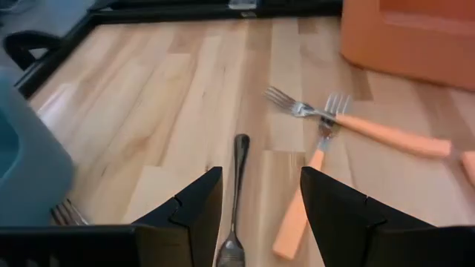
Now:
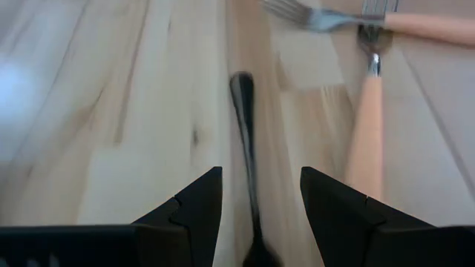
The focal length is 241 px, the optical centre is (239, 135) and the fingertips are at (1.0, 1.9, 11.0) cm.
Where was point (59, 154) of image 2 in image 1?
[122, 165]
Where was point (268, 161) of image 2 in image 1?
[248, 194]
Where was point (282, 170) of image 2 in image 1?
[255, 202]
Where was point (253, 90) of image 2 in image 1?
[248, 147]
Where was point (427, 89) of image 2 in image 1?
[351, 164]
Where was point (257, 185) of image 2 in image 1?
[239, 207]
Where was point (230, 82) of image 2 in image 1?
[235, 139]
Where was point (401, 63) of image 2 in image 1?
[341, 146]
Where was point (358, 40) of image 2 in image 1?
[319, 126]
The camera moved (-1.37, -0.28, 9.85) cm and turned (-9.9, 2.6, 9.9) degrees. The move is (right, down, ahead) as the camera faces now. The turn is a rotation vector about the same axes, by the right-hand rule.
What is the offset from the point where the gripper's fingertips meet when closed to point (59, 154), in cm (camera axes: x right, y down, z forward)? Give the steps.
In image 1: (122, 165)
Lens distortion: small
Corrected for the turn = (122, 165) rotated by (9.9, -2.6, -9.9) degrees = (113, 144)
Disparity in x = 113 - 59 = 54 px
Pixels from centre = 113 - 239 = -126 px
Depth = (focal length * move right - pixels from centre * move ahead) / disparity = (241 * (-1.37) - (-126) * 9.85) / 54 = (-330.17 - (-1241.1)) / 54 = 910.93 / 54 = 16.9 cm
Right of the camera ~ -12.9 cm
Down from the camera ~ 1.3 cm
Offset = (right, down, depth) - fingertips = (-12.9, 1.3, 16.9) - (1.0, 1.9, 11.0) = (-13.9, -0.6, 5.9) cm
Between the fingers? no
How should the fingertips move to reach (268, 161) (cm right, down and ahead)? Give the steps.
In image 1: (248, 194)
Lens distortion: small
Corrected for the turn = (248, 194) rotated by (9.9, -2.6, -9.9) degrees = (243, 150)
Disparity in x = 243 - 268 = -25 px
Pixels from centre = 243 - 239 = 4 px
Depth = (focal length * move right - pixels from centre * move ahead) / disparity = (241 * (-1.37) - 4 * 9.85) / (-25) = (-330.17 - 39.4) / (-25) = -369.57 / (-25) = 14.8 cm
Right of the camera = (x - centre x) * depth / focal length = (268 - 239) * 14.8 / 241 = 1.8 cm
Down from the camera = (y - centre y) * depth / focal length = (161 - 135) * 14.8 / 241 = 1.6 cm
Offset = (right, down, depth) - fingertips = (1.8, 1.6, 14.8) - (1.0, 1.9, 11.0) = (0.8, -0.3, 3.8) cm
Between the fingers? no
